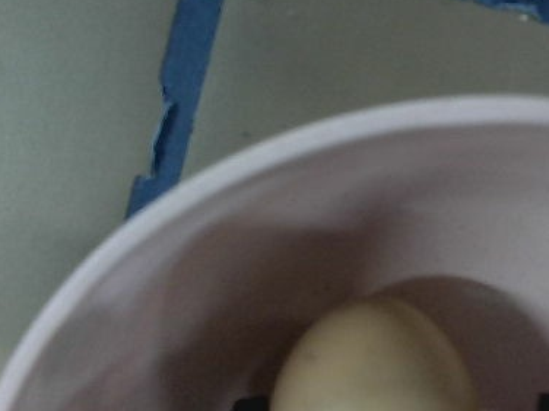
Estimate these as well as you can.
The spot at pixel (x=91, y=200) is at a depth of 16 centimeters.
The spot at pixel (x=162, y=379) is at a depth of 16 centimeters.
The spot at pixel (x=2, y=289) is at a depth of 16 centimeters.
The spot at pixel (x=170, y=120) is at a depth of 15 centimeters.
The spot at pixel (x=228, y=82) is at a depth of 15 centimeters.
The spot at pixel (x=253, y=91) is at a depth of 15 centimeters.
